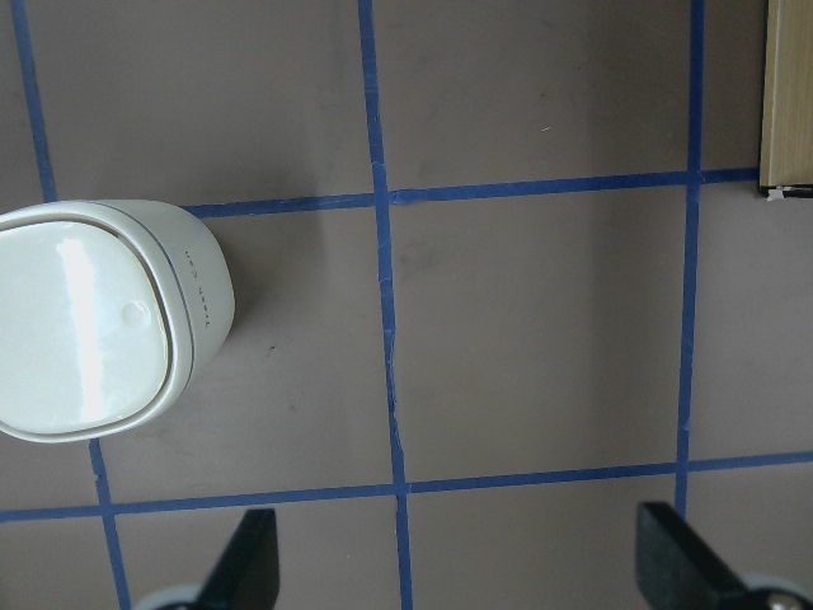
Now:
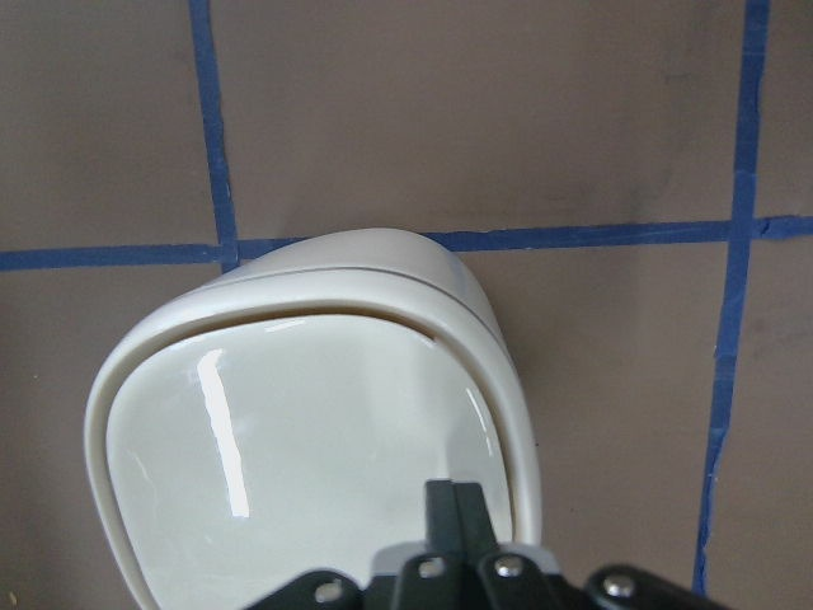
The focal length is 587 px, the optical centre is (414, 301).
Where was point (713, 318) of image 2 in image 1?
[373, 255]
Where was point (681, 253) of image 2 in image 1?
[347, 214]
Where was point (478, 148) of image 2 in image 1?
[212, 151]
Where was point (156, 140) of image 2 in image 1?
[4, 150]
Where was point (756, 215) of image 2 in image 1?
[388, 189]
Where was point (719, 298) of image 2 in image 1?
[375, 242]
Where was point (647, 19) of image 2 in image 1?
[305, 72]
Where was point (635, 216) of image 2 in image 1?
[315, 192]
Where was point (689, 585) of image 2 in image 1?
[388, 441]
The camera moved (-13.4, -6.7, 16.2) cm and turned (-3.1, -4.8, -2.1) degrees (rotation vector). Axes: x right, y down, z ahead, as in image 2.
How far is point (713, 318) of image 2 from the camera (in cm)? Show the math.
Same point in image 1: (373, 255)
Lens distortion: small
Without the rotation = (373, 255) rotated by (3.1, 4.8, 2.1) degrees = (424, 222)
Disparity in x = 424 - 713 = -289 px
Pixels from centre = 424 - 414 = 10 px
Depth = (focal length * move right - pixels from centre * move ahead) / disparity = (587 * (-13.4) - 10 * 16.2) / (-289) = (-7865.8 - 162) / (-289) = -8027.8 / (-289) = 27.8 cm
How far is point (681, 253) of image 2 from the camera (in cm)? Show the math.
Same point in image 1: (347, 214)
Lens distortion: small
Without the rotation = (347, 214) rotated by (3.1, 4.8, 2.1) degrees = (400, 180)
Disparity in x = 400 - 681 = -281 px
Pixels from centre = 400 - 414 = -14 px
Depth = (focal length * move right - pixels from centre * move ahead) / disparity = (587 * (-13.4) - (-14) * 16.2) / (-281) = (-7865.8 - (-226.8)) / (-281) = -7639 / (-281) = 27.2 cm
